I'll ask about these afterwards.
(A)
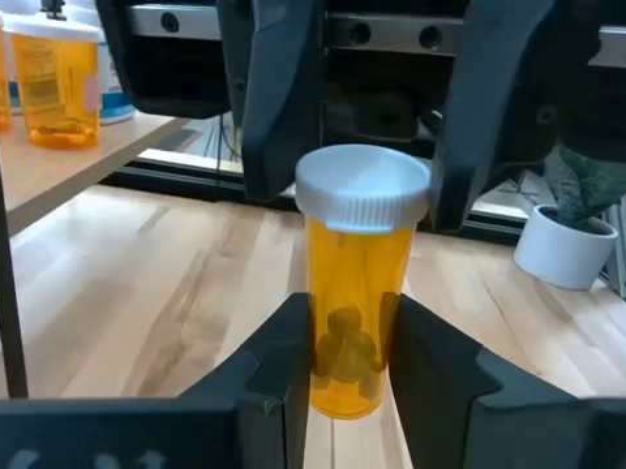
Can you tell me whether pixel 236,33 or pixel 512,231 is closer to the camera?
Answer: pixel 236,33
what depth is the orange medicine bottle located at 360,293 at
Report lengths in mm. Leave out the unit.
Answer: 83
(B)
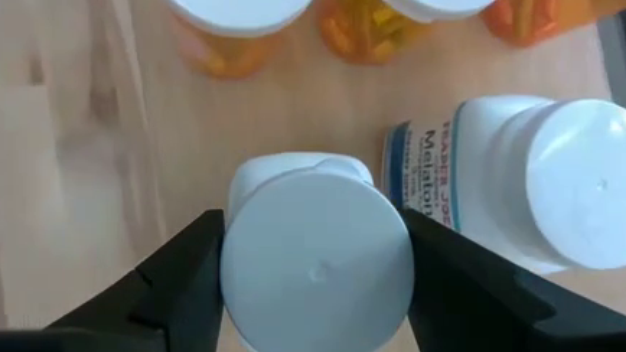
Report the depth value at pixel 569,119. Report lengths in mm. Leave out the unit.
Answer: 108
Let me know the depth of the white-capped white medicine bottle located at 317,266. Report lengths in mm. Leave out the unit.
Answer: 90
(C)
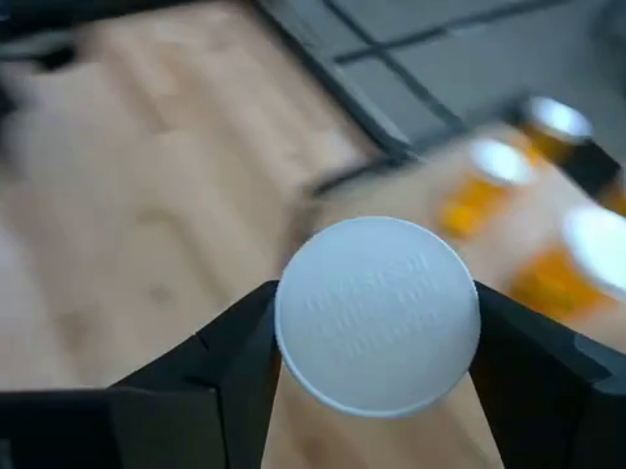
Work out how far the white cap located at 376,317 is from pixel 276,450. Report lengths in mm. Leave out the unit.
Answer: 270
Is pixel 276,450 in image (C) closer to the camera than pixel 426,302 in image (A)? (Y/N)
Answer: Y.
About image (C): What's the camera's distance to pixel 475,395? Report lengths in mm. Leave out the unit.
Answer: 207
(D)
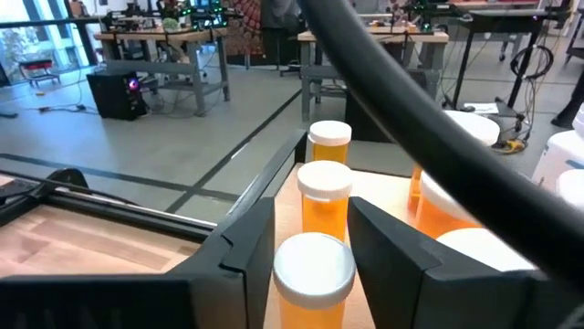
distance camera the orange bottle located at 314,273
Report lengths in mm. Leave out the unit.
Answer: 88
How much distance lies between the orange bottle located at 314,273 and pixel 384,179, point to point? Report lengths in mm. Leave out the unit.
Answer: 180
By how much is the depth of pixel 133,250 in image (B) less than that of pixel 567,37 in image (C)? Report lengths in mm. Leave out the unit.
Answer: 1987
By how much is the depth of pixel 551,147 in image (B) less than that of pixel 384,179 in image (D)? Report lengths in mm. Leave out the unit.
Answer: 145
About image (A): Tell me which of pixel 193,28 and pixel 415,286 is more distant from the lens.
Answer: pixel 415,286
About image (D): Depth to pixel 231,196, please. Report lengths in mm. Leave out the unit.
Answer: 1903
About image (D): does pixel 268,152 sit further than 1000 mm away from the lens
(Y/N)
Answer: Y.
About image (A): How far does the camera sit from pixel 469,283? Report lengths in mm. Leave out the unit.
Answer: 485
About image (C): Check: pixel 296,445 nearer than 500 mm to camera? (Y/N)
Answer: Y.
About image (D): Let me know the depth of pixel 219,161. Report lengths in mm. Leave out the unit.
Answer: 2315
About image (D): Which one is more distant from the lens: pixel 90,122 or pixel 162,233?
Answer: pixel 90,122
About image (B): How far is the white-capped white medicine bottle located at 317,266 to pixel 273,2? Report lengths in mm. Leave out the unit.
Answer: 64
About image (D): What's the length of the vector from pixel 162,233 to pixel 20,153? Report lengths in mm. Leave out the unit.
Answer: 3034
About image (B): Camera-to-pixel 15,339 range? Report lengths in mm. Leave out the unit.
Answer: 34
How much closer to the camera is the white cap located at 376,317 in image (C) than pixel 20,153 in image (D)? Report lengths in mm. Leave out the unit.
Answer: 2455
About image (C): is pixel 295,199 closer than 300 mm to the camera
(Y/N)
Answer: N.
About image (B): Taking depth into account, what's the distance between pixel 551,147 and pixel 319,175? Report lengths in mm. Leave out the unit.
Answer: 54
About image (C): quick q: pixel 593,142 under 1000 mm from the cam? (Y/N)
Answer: N.
